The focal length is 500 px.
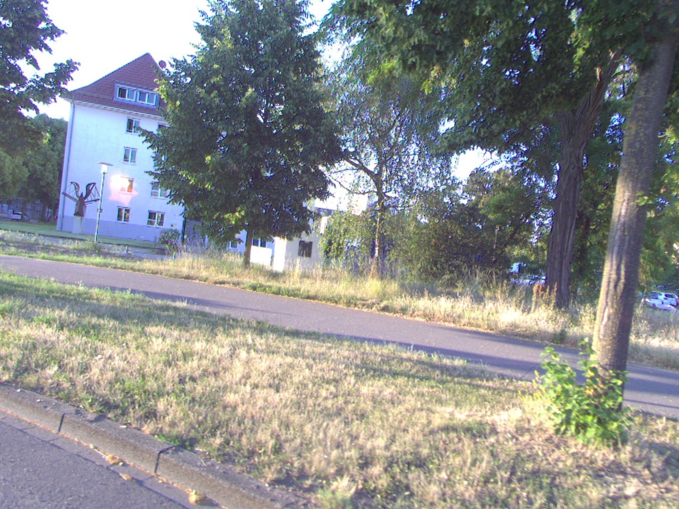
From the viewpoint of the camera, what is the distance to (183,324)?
26.6ft

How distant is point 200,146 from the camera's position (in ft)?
49.4

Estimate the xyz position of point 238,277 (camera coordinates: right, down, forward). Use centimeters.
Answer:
(-321, 71, 1600)

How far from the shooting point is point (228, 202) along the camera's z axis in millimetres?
17604

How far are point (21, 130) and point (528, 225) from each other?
2006 centimetres

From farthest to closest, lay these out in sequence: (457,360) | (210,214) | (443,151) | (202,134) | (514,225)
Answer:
(514,225), (210,214), (202,134), (457,360), (443,151)

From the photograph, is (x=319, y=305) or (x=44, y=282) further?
(x=319, y=305)

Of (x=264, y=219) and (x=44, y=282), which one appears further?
(x=264, y=219)

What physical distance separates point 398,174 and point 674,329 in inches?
390

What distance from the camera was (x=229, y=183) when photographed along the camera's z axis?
49.3 ft

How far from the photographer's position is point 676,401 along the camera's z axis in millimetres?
6475

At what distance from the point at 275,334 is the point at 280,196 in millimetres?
8299

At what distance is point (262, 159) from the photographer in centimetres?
1527

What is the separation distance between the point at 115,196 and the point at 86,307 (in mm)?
42684

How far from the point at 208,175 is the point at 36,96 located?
823 centimetres

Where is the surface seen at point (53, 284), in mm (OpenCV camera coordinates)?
(-5807, 597, 10368)

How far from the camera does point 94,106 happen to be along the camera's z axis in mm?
46398

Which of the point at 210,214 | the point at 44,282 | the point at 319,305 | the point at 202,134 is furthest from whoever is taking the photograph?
the point at 210,214

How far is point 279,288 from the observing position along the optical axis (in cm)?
1381

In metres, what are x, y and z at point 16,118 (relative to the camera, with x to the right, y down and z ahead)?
(-5.13, -2.08, 8.19)

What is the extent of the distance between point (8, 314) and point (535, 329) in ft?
31.2

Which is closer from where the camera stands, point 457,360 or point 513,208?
point 457,360

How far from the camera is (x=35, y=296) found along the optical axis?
29.2ft
